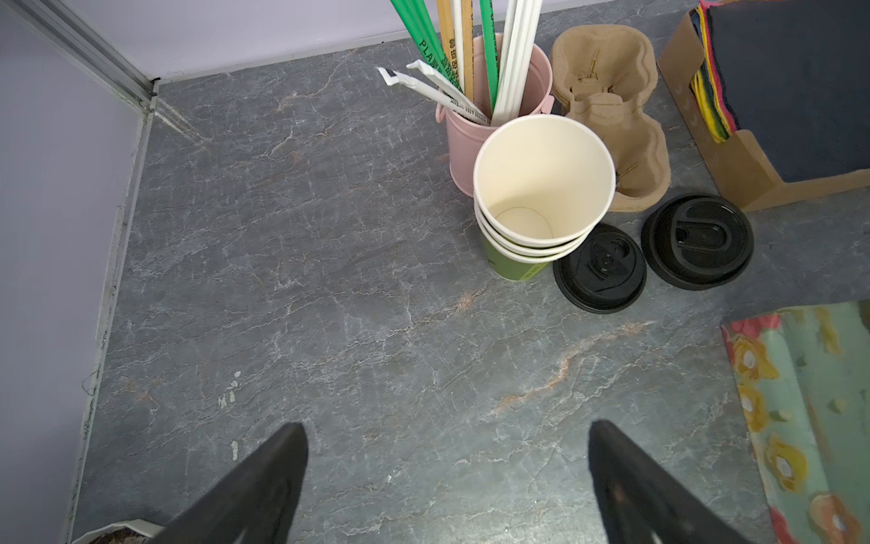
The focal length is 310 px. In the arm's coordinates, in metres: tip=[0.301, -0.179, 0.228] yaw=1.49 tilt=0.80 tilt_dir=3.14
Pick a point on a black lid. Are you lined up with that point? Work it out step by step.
Black lid: pixel (599, 274)
Going straight down, the gripper lands at: (455, 399)
Offset right in the picture ≈ 0.145 m
Offset up in the picture ≈ 0.108 m
Picture right, in the arm's axes = (cos(yaw), sin(yaw)) = (cos(1.49), sin(1.49)) = (0.081, 0.997)
Picture up, in the arm's axes = (-sin(yaw), cos(yaw)) = (-0.997, 0.081)
Move = offset right × picture right + offset up × picture up = 0.145 × (0.081, 0.997) + 0.108 × (-0.997, 0.081) = (-0.096, 0.153) m
Target = tip + move = (0.301, -0.179) + (-0.096, 0.153) = (0.205, -0.026) m
Length of the move = √((-0.096)² + 0.153²) = 0.181 m
Lined up (within 0.02 m)? 0.181 ≥ 0.02, so no
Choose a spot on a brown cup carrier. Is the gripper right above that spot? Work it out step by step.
Brown cup carrier: pixel (602, 59)
Going straight down, the gripper lands at: (455, 399)
Offset right in the picture ≈ 0.182 m
Offset up in the picture ≈ 0.347 m
Picture right, in the arm's axes = (cos(yaw), sin(yaw)) = (cos(1.49), sin(1.49)) = (0.081, 0.997)
Picture up, in the arm's axes = (-sin(yaw), cos(yaw)) = (-0.997, 0.081)
Move = offset right × picture right + offset up × picture up = 0.182 × (0.081, 0.997) + 0.347 × (-0.997, 0.081) = (-0.331, 0.210) m
Target = tip + move = (0.301, -0.179) + (-0.331, 0.210) = (-0.030, 0.031) m
Length of the move = √((-0.331)² + 0.210²) = 0.392 m
Lined up (within 0.02 m)? 0.392 ≥ 0.02, so no
